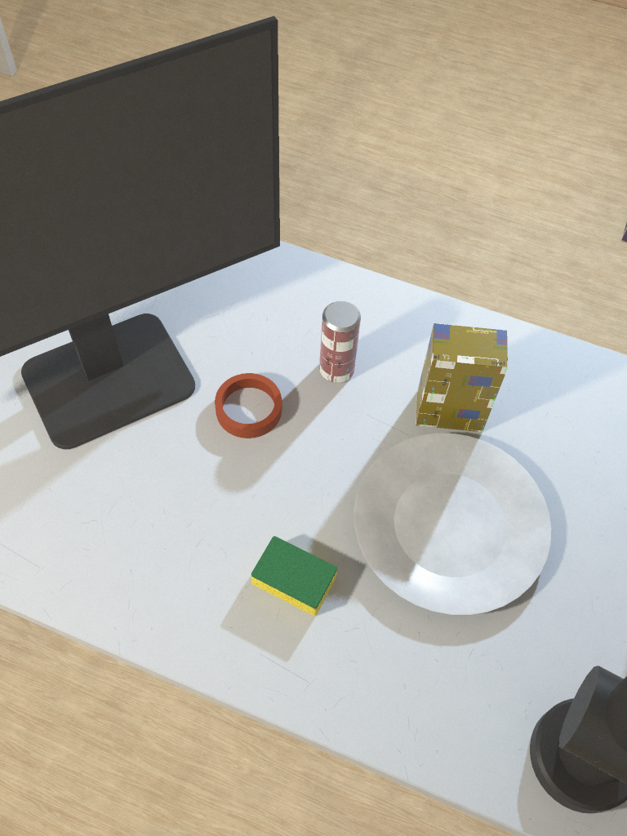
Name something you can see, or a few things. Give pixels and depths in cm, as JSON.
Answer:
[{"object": "plate", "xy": [452, 523], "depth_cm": 115.2}, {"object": "can", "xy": [339, 341], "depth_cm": 117.5}]

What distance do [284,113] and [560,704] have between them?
235.0cm

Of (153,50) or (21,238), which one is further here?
(153,50)

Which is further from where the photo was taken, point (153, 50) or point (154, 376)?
point (153, 50)

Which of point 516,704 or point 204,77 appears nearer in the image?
point 204,77

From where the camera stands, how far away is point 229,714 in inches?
73.66

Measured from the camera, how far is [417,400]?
4.086 feet

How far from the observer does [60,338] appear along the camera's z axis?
4.253 ft

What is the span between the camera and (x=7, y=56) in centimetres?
287.4

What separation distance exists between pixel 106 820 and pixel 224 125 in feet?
4.708

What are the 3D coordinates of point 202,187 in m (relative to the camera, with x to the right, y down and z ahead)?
(-0.136, -0.282, 1.042)

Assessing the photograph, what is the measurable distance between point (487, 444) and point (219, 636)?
1.480 ft

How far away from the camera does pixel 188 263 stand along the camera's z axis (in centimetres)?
113.9

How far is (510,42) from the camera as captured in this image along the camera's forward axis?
10.190 ft

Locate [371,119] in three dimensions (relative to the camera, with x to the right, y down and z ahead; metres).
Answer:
(0.196, -1.004, 2.872)

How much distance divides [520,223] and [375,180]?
0.477 meters

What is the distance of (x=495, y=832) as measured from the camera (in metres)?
1.765

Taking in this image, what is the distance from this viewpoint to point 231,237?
1142 mm
